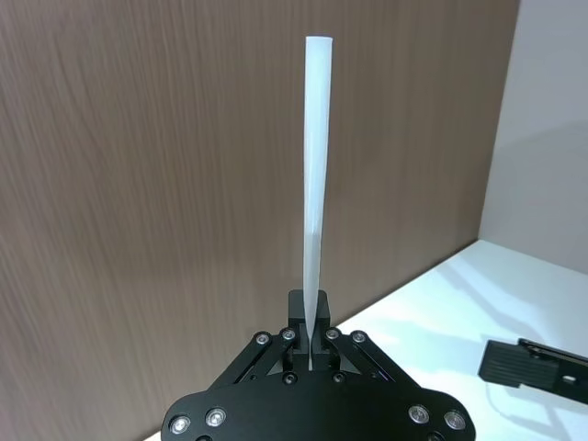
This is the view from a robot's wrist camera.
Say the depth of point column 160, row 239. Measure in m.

0.320 meters

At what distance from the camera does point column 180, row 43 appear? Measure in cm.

27.8 centimeters

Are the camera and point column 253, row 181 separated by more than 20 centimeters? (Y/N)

Y

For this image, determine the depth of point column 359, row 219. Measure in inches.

19.1 inches

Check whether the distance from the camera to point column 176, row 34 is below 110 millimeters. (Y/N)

N

